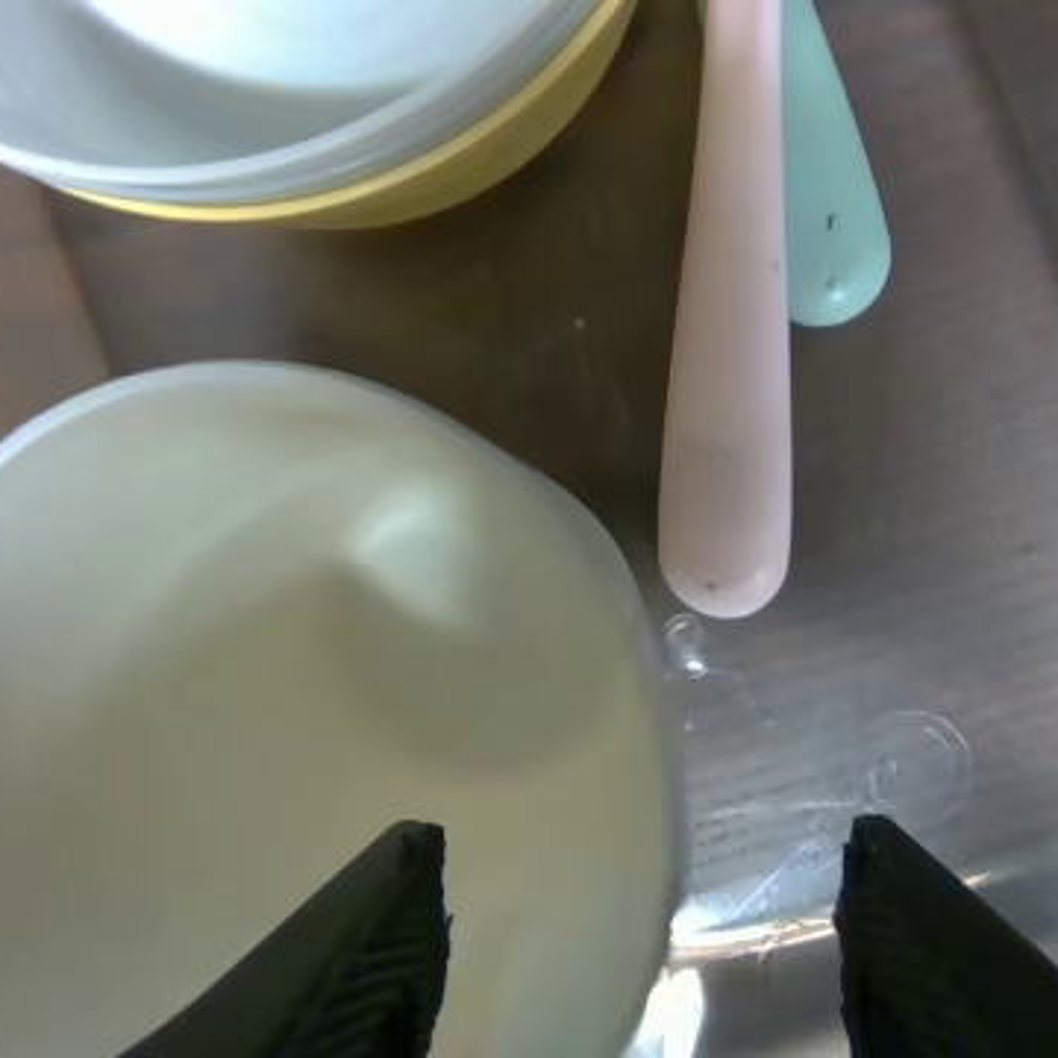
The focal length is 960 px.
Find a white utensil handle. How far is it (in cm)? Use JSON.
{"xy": [727, 386], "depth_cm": 15.9}
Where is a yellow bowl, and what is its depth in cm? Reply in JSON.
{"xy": [518, 116], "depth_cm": 11.9}
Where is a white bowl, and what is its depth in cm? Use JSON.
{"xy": [257, 633], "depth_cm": 15.4}
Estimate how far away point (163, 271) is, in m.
0.17
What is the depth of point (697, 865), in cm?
16.7
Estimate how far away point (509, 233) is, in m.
0.17
